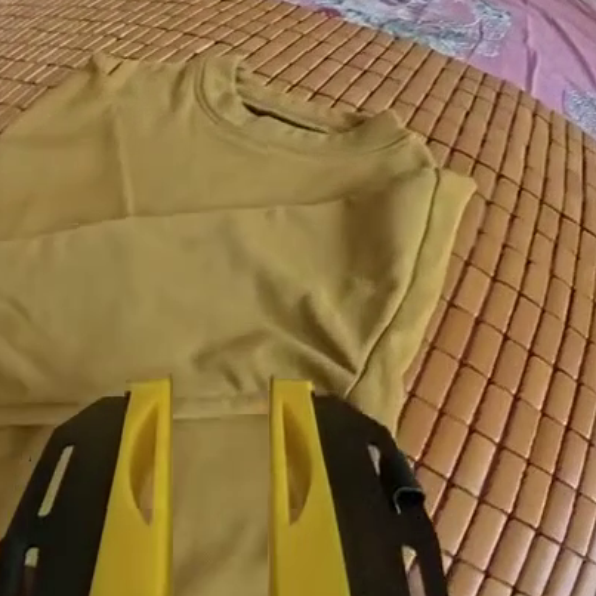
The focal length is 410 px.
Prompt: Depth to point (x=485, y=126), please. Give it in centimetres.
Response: 36.4 cm

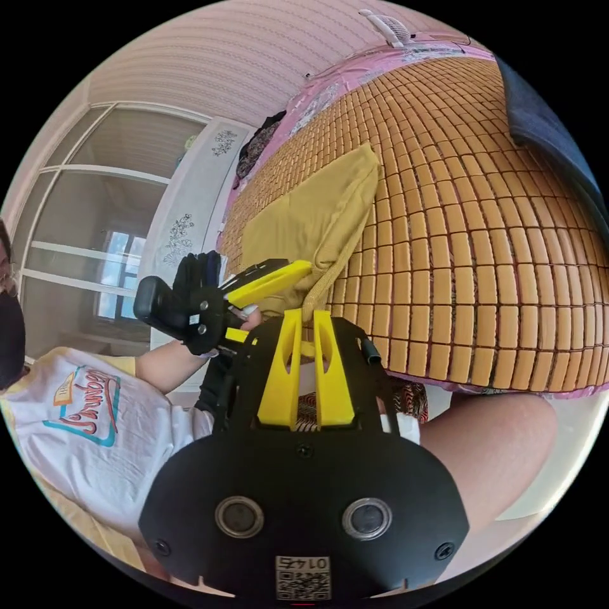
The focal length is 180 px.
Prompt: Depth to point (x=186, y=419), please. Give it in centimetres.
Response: 21.8 cm

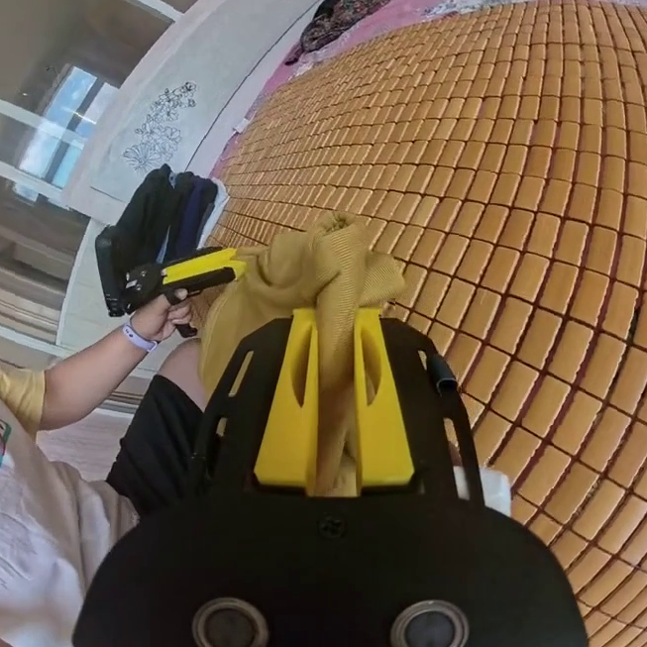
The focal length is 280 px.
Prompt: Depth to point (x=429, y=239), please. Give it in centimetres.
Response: 21.6 cm

